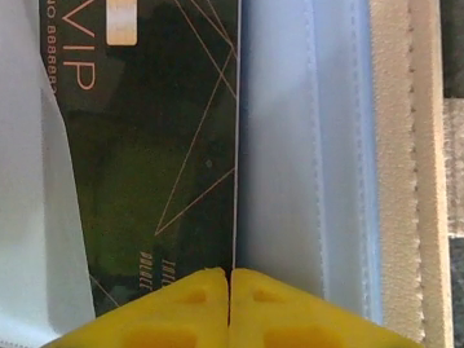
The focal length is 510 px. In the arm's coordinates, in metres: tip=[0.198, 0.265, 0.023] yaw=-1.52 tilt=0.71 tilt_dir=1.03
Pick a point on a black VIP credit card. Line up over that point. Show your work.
Black VIP credit card: at (151, 136)
Going straight down, the gripper lands at: (259, 280)
Gap right in the image: about -0.018 m
Gap up in the image: about 0.029 m
Image right, in the arm's axes = (cos(yaw), sin(yaw)) = (cos(-1.52), sin(-1.52)) = (0.051, -0.999)
Image up, in the arm's axes = (-sin(yaw), cos(yaw)) = (0.999, 0.051)
Move = gap right * image right + gap up * image up = -0.018 * (0.051, -0.999) + 0.029 * (0.999, 0.051) = (0.028, 0.019) m
Goal = tip + move = (0.198, 0.265) + (0.028, 0.019) = (0.226, 0.284) m
Length of the move = sqrt(0.028^2 + 0.019^2) = 0.034 m
Lined up already (within 0.02 m)? 0.034 >= 0.02, so no
